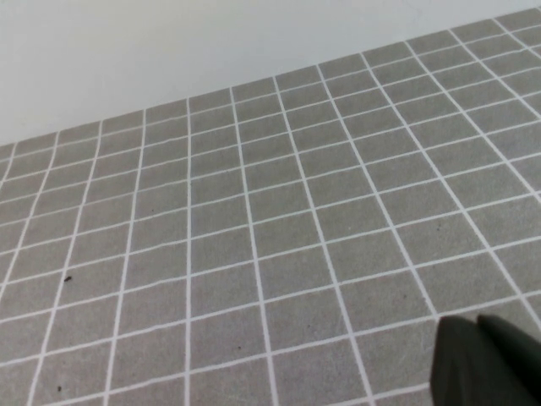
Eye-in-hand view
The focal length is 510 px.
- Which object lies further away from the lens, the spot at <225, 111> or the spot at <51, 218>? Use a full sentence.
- For the spot at <225, 111> versus the spot at <51, 218>, the deeper object is the spot at <225, 111>.
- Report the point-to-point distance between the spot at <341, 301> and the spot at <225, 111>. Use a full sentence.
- The distance of the spot at <341, 301> from the spot at <225, 111> is about 236 mm.
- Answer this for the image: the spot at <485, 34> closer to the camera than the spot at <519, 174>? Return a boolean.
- False
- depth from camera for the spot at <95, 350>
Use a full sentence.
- Looking through the camera, the spot at <95, 350> is about 273 mm away.
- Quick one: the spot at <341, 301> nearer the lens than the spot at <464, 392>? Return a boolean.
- False
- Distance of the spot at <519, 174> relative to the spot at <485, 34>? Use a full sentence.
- The actual distance between the spot at <485, 34> and the spot at <519, 174> is close to 191 mm.
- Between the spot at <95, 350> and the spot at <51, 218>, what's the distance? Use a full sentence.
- The distance separating the spot at <95, 350> and the spot at <51, 218> is roughly 141 mm.
